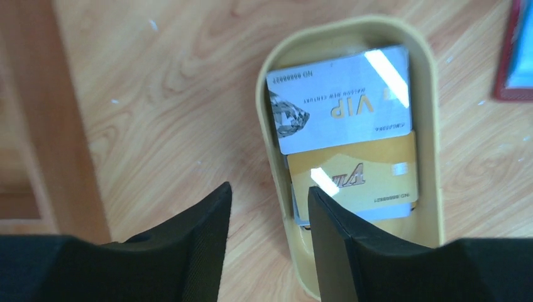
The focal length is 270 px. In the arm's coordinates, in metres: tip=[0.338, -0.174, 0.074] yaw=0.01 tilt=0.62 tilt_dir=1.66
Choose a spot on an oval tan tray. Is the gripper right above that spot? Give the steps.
Oval tan tray: pixel (315, 45)
Spot straight below the gripper: (274, 165)
Offset right in the image ≈ 0.026 m
Offset up in the image ≈ 0.081 m
Image right, in the arm's axes = (cos(yaw), sin(yaw)) = (cos(0.01), sin(0.01)) = (1.000, 0.010)
Image up, in the arm's axes = (-sin(yaw), cos(yaw)) = (-0.010, 1.000)
Move = offset right · image right + offset up · image up = 0.026 · (1.000, 0.010) + 0.081 · (-0.010, 1.000) = (0.025, 0.081) m
Goal = tip + move = (0.338, -0.174) + (0.025, 0.081) = (0.363, -0.093) m
Length of the move = √(0.025² + 0.081²) = 0.085 m
Lined up (within 0.02 m)? 0.085 ≥ 0.02, so no
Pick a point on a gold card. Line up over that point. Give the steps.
Gold card: pixel (363, 172)
Spot straight below the gripper: (274, 165)
Offset right in the image ≈ 0.062 m
Offset up in the image ≈ -0.004 m
Image right, in the arm's axes = (cos(yaw), sin(yaw)) = (cos(0.01), sin(0.01)) = (1.000, 0.010)
Image up, in the arm's axes = (-sin(yaw), cos(yaw)) = (-0.010, 1.000)
Move = offset right · image right + offset up · image up = 0.062 · (1.000, 0.010) + (-0.004) · (-0.010, 1.000) = (0.062, -0.003) m
Goal = tip + move = (0.338, -0.174) + (0.062, -0.003) = (0.400, -0.177) m
Length of the move = √(0.062² + (-0.003)²) = 0.062 m
Lined up to begin with (within 0.02 m)? 0.062 ≥ 0.02, so no
